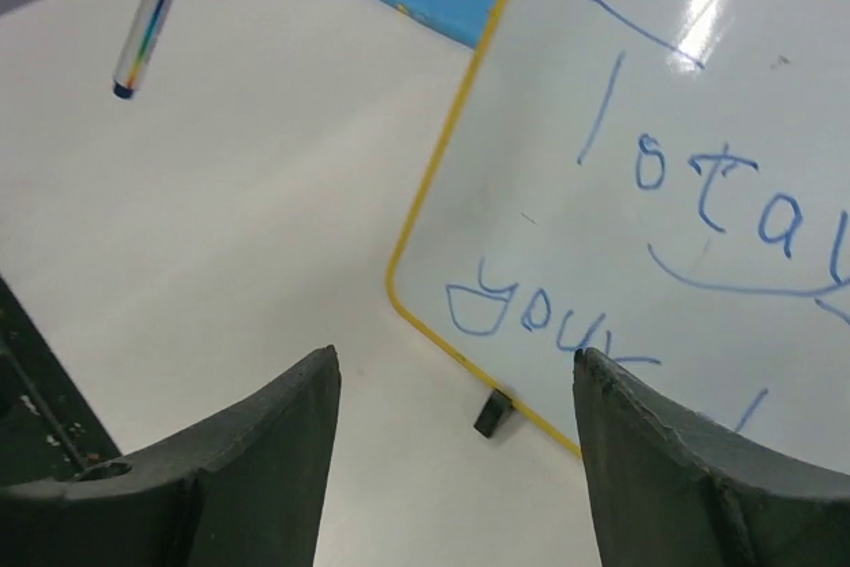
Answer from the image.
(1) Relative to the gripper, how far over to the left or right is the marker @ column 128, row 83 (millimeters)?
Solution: That's 150 mm to the left.
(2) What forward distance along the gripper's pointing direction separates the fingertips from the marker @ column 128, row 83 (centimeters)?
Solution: Something like 16.1 cm.
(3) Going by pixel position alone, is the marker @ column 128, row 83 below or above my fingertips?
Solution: In the image, the marker @ column 128, row 83 is above the fingertips.
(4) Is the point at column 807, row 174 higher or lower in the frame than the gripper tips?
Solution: In the frame, the point at column 807, row 174 appears higher than the gripper tips.
